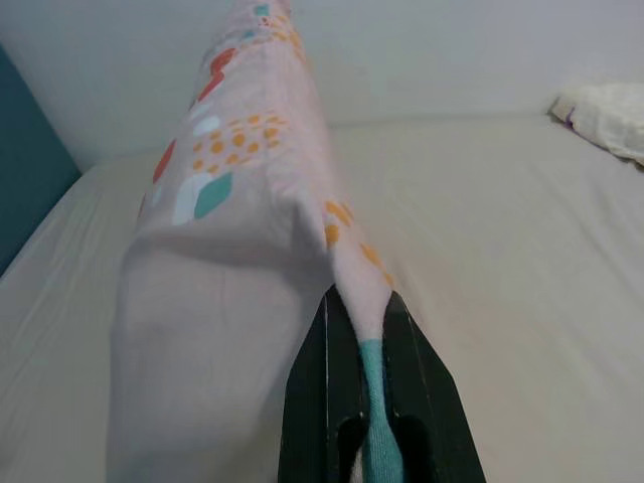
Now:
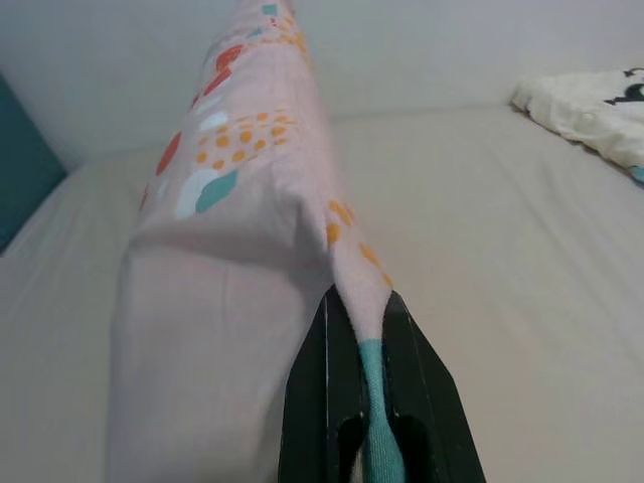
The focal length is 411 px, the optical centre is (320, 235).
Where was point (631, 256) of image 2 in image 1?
out of view
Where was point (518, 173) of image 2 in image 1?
[568, 192]
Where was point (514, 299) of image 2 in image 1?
[580, 338]
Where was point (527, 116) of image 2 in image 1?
[570, 128]
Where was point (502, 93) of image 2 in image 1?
[540, 101]
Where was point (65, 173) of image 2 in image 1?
[80, 172]
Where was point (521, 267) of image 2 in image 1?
[584, 300]
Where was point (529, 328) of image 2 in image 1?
[601, 373]
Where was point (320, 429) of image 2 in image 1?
on the gripper
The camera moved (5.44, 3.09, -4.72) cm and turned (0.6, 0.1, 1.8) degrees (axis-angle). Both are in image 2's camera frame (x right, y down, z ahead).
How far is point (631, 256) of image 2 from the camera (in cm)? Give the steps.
Match in image 1: out of view, so can't triangulate
Depth by eye ≈ 53.6 cm
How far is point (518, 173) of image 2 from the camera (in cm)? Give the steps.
Match in image 1: (568, 192)
Lens distortion: small
Corrected for the turn = (568, 192) rotated by (-0.6, -0.1, -1.8) degrees = (565, 189)
Disparity in x = 565 − 518 = 47 px
Pixels from centre = 565 − 320 = 245 px
Depth = (focal length × move right − pixels from centre × move ahead) ÷ disparity = (411 × 5.44 − 245 × (-4.72)) ÷ 47 = (2235.84 − (-1156.4)) ÷ 47 = 3392.24 ÷ 47 = 72.2 cm
